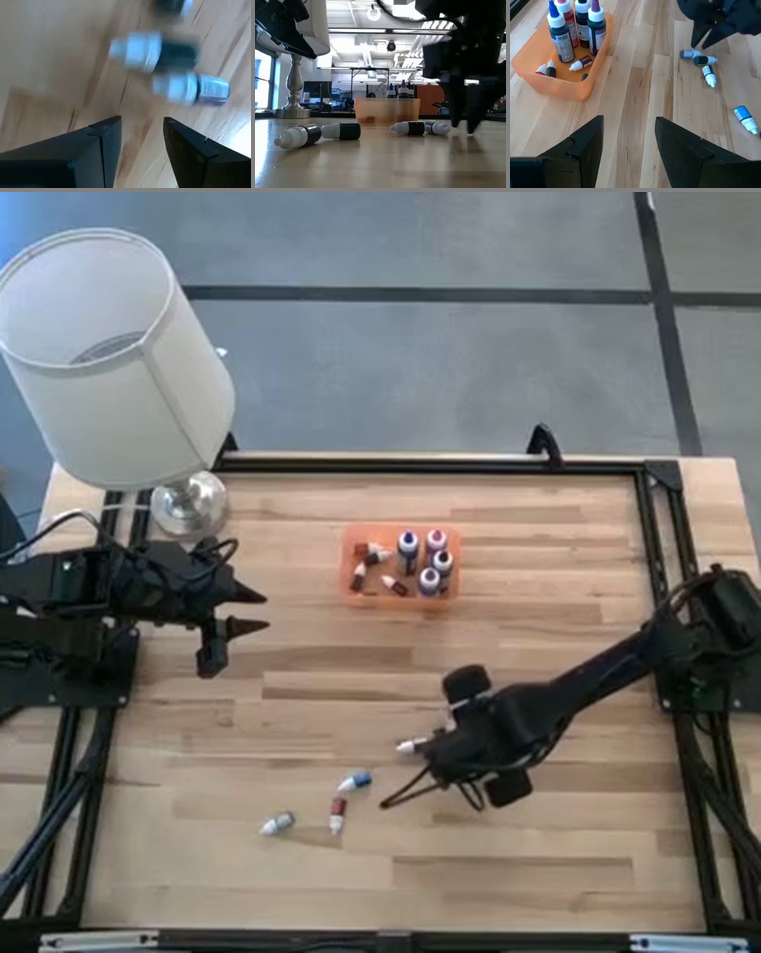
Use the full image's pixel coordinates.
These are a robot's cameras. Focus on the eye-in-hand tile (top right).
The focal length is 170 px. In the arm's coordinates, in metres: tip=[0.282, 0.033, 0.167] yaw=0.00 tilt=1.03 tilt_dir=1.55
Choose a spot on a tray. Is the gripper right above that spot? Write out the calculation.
Tray: at (561, 62)
Spot straight below the gripper: (620, 181)
Offset right in the picture ≈ -0.121 m
Offset up in the picture ≈ 0.220 m
Picture right, in the arm's axes = (cos(yaw), sin(yaw)) = (cos(0.00), sin(0.00)) = (1.000, 0.000)
Picture up, in the arm's axes = (-sin(yaw), cos(yaw)) = (0.000, 1.000)
Move = offset right × picture right + offset up × picture up = -0.121 × (1.000, 0.000) + 0.220 × (0.000, 1.000) = (-0.121, 0.220) m
New position = tip + move = (0.282, 0.033) + (-0.121, 0.220) = (0.161, 0.253) m
Length of the move = √((-0.121)² + 0.220²) = 0.251 m
Lined up (within 0.02 m)? 0.251 ≥ 0.02, so no
